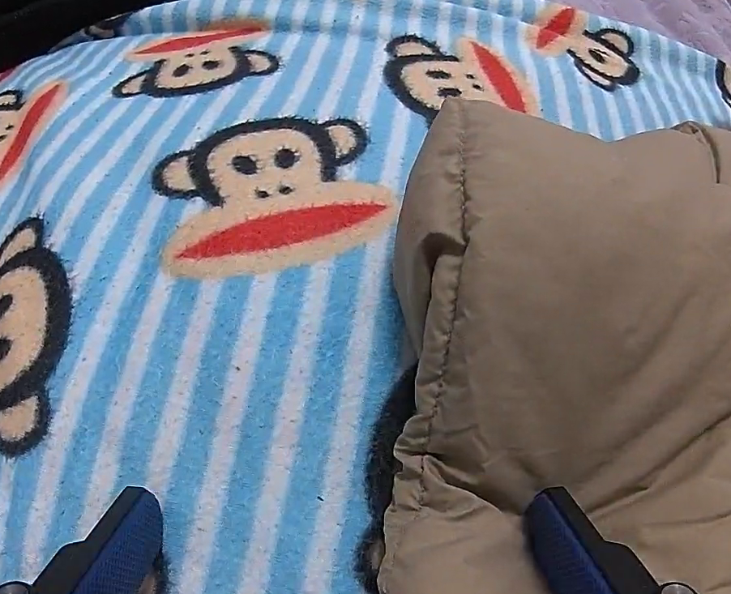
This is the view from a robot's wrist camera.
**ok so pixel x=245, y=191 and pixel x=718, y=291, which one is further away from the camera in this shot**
pixel x=245, y=191

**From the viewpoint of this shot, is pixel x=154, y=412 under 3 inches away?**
no

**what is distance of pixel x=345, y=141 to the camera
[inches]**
7.1 inches

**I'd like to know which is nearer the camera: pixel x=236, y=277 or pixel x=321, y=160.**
pixel x=236, y=277

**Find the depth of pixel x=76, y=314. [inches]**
5.1 inches

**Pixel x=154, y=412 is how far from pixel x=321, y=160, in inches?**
4.0 inches

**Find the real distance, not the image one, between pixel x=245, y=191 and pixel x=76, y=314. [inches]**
2.6 inches

